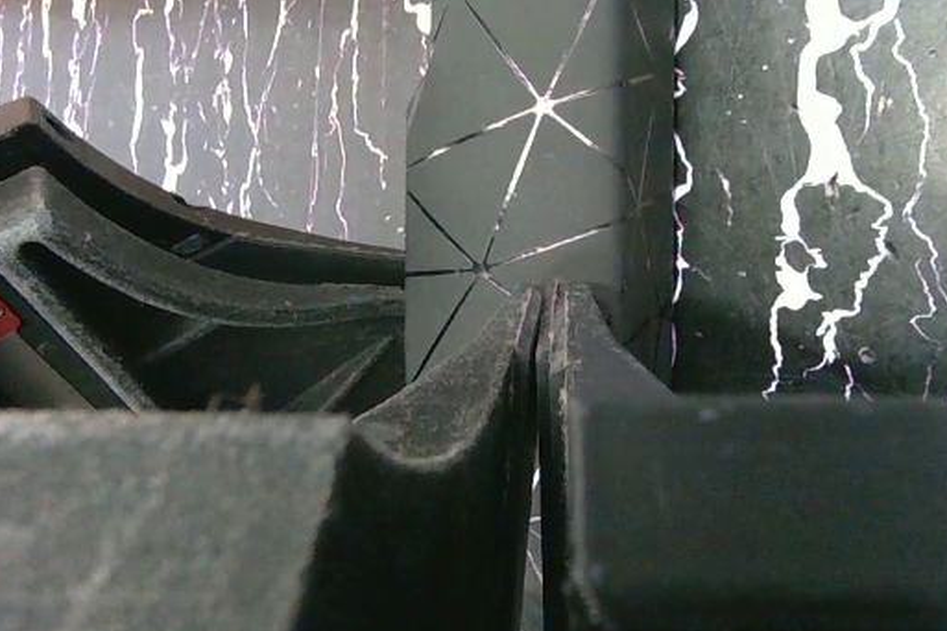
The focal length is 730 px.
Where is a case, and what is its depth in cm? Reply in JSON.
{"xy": [538, 95], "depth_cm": 16.0}
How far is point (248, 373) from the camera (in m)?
0.158
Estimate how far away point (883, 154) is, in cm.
15.1
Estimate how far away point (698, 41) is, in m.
0.177
